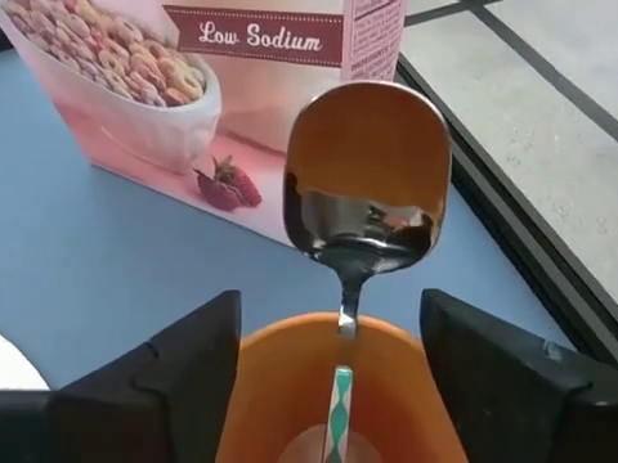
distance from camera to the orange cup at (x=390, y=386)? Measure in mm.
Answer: 127
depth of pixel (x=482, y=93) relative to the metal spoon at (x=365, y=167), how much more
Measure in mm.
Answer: 1405
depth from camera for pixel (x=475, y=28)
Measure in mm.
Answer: 1736
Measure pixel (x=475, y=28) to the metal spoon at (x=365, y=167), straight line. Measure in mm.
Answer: 1933
